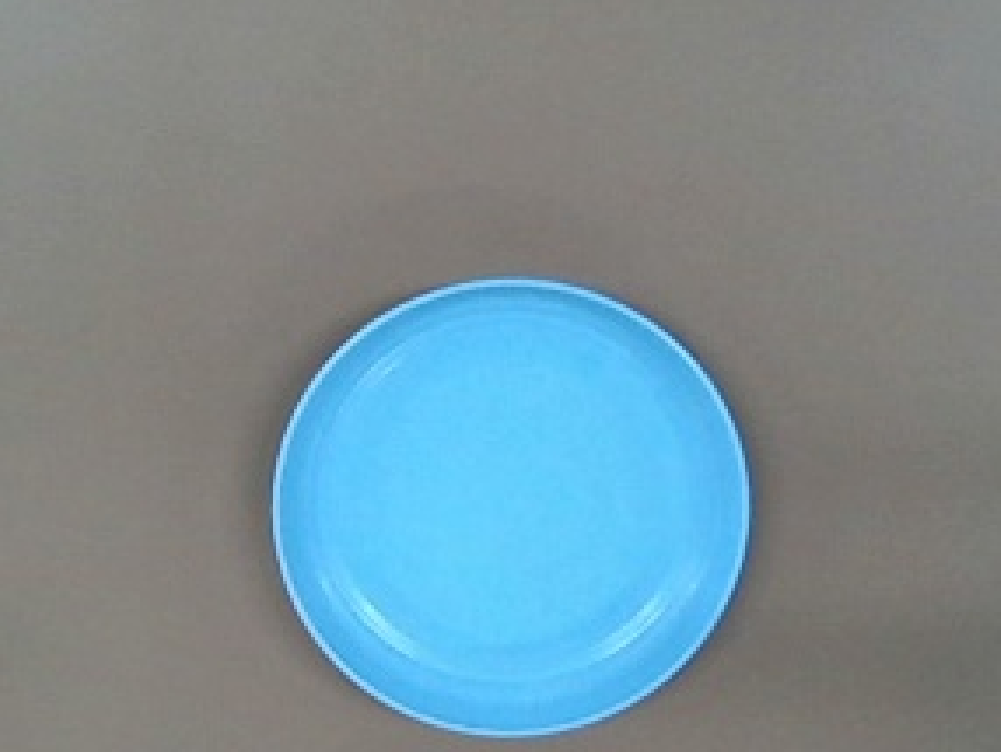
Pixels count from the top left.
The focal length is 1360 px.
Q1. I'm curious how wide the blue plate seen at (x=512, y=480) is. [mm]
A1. 199 millimetres

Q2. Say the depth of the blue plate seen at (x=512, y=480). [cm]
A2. 57.9 centimetres

